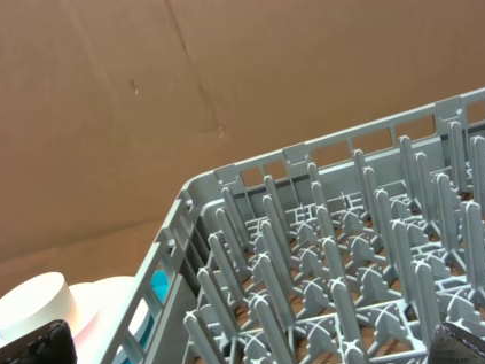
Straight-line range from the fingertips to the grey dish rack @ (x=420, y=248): 12.2 in.
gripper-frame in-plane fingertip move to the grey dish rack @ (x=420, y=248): Right 6.4 in and down 4.6 in.
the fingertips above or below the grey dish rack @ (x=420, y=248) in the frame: Below.
